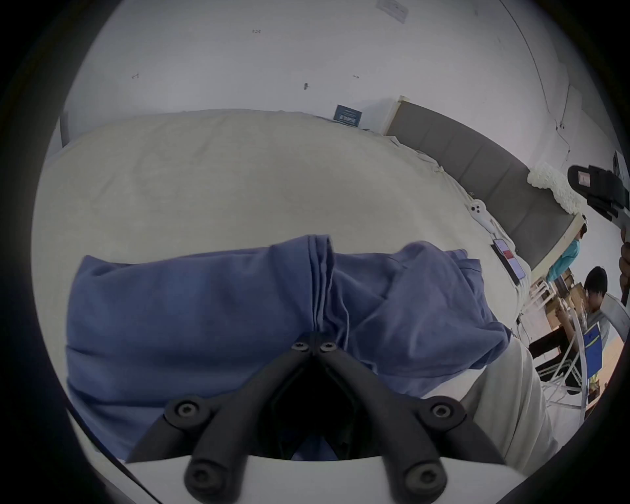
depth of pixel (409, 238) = 25.8cm
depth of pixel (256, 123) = 45.4cm
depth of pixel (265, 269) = 13.6cm
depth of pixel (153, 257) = 12.5cm
